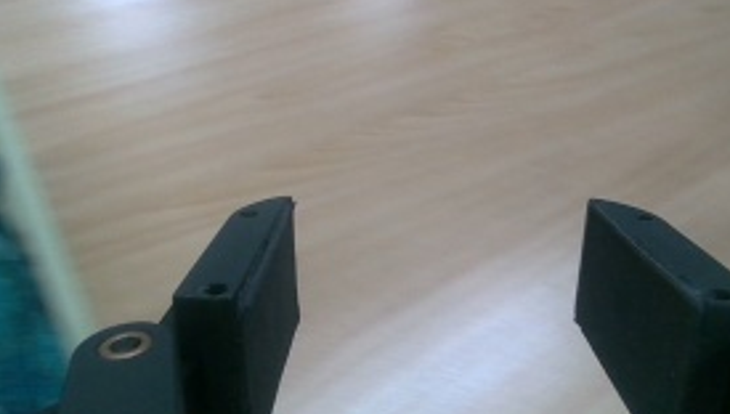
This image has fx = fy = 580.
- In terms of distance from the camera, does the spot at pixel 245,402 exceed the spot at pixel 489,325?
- Nope
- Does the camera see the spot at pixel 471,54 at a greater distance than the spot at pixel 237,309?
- Yep
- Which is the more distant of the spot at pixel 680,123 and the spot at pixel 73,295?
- The spot at pixel 680,123, by depth.
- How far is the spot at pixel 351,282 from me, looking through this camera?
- I'd say 0.250 m.
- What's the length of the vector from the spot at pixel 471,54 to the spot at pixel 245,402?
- 0.344 m or so.
